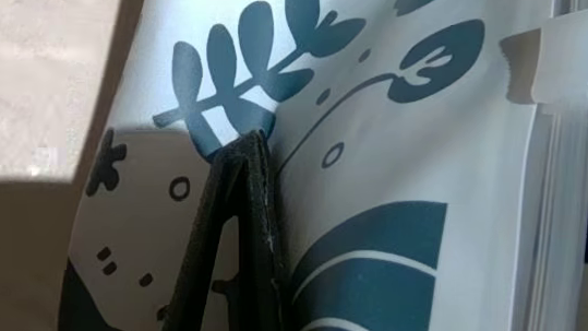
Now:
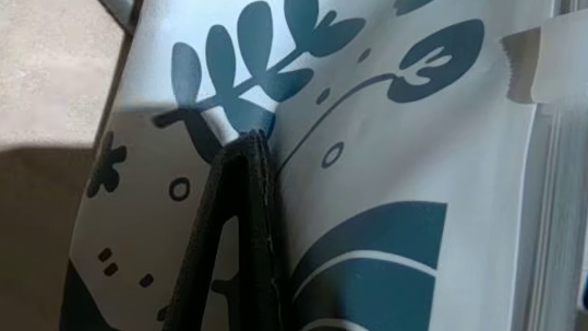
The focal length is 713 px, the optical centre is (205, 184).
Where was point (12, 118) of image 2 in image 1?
out of view
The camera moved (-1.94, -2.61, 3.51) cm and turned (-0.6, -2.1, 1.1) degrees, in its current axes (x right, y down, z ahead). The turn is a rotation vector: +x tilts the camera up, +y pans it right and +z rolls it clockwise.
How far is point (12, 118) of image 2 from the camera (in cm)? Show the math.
Match in image 1: out of view, so can't triangulate
Estimated depth ≈ 18.6 cm
